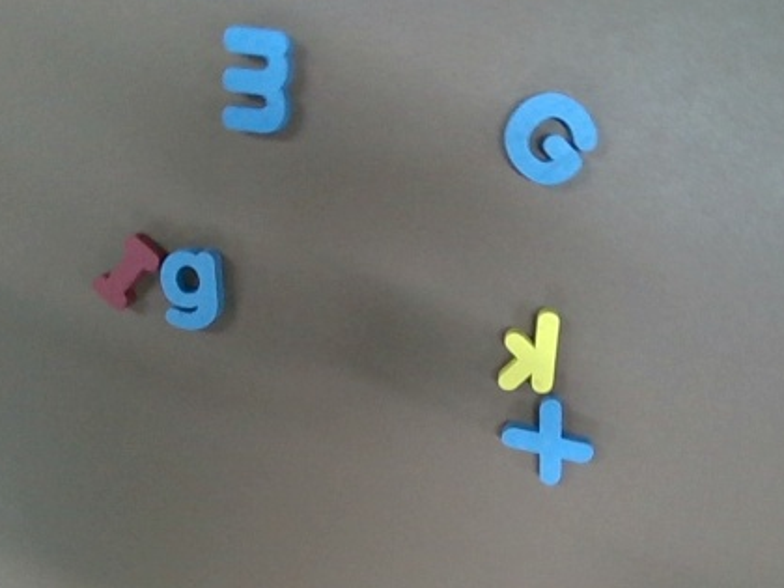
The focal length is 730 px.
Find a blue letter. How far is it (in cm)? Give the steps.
Location: (560, 161)
Opposite edges: (523, 174), (574, 101)
Size in the image = sqrt((574 - 523)^2 + (174 - 101)^2) = 89 px
Physical size: about 3.1 cm
Depth = focal length * physical size / size in the image = 730 * 3.1 / 89 = 25.4 cm
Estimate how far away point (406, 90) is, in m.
0.268
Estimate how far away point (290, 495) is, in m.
0.326
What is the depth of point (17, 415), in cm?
32.9
